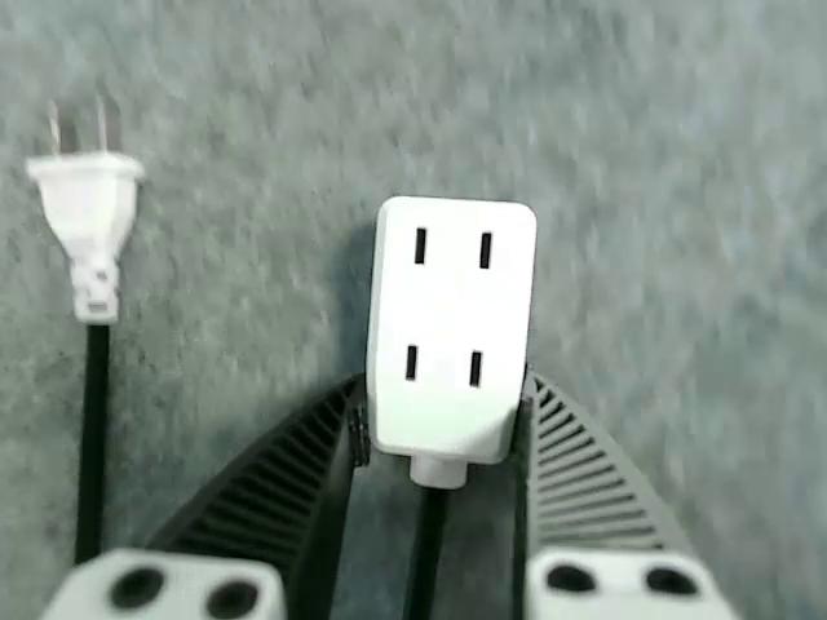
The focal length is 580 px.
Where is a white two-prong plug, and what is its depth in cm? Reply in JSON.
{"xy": [84, 208], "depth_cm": 13.4}
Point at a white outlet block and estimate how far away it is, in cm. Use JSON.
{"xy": [452, 324], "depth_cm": 11.1}
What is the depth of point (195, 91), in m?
0.14
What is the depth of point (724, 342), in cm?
11.5
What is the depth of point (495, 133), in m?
0.12
